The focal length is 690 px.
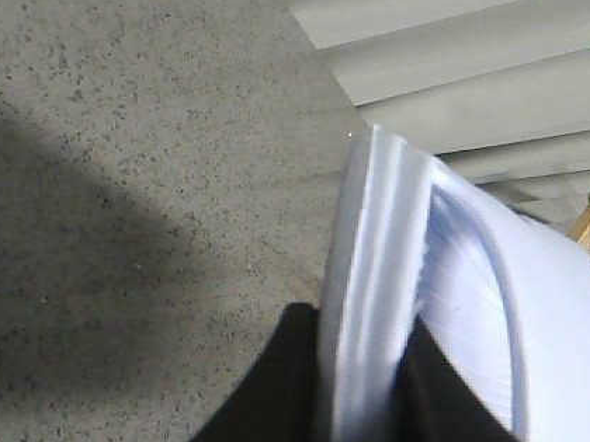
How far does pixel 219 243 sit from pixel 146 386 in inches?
4.33

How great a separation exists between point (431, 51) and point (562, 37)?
0.420 ft

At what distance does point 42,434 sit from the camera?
279mm

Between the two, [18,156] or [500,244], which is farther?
[18,156]

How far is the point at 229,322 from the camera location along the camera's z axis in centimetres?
43.4

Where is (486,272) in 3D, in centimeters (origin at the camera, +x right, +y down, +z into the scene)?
(4.7, 1.3, 16.7)

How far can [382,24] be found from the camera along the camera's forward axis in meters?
0.624

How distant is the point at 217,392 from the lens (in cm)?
40.9

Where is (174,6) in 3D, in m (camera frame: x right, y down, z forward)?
(-0.071, -0.128, 0.410)

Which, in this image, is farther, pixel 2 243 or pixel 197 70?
pixel 197 70

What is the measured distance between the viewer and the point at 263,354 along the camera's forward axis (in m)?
0.096

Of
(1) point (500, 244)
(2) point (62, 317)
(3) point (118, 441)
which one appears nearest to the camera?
(1) point (500, 244)

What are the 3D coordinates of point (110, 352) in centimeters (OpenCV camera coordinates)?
(-8.1, 5.7, 32.1)

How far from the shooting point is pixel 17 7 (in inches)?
11.35

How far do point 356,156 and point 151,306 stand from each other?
0.859 ft

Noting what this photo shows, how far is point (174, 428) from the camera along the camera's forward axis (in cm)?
36.5

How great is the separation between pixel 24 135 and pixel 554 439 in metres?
0.227

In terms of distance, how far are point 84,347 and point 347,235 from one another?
0.750ft

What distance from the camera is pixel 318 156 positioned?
632mm

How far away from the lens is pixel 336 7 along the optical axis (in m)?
0.609

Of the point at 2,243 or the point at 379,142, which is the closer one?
the point at 379,142

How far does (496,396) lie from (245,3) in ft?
1.349

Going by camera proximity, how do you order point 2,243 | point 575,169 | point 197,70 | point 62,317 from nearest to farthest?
point 2,243, point 62,317, point 197,70, point 575,169
